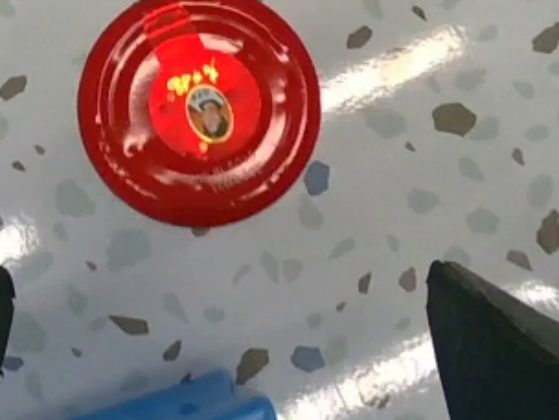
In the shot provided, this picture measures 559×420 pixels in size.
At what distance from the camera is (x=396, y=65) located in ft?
1.097

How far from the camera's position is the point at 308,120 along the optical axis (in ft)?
0.639

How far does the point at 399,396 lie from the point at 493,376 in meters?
0.235

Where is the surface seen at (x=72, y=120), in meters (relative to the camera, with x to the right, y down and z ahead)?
(-0.093, -0.040, 0.318)

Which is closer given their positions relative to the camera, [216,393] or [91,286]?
[216,393]

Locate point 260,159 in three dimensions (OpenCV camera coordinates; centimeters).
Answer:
(-0.5, -1.4, 19.2)

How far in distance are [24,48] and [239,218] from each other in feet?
0.579

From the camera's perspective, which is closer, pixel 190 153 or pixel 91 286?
pixel 190 153

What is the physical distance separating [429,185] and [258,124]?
0.164 m

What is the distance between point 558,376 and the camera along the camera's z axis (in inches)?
3.48

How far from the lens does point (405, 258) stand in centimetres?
33.6

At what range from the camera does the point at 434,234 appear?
337 mm

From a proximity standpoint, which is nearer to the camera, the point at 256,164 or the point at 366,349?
the point at 256,164

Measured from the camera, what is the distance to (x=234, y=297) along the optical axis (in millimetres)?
327

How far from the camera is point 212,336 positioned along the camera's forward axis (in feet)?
1.070

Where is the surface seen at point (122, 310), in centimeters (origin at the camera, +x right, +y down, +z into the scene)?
(-7.0, 4.4, 32.1)

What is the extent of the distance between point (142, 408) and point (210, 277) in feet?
0.205

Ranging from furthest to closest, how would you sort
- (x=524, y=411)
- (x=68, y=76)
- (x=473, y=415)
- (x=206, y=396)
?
(x=68, y=76) > (x=206, y=396) > (x=473, y=415) > (x=524, y=411)

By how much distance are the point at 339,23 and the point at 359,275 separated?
0.384 feet

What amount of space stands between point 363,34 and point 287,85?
152 mm

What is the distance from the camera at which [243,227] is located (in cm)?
32.7

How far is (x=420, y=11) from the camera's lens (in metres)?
0.335

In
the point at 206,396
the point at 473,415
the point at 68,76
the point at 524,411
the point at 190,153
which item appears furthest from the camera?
the point at 68,76
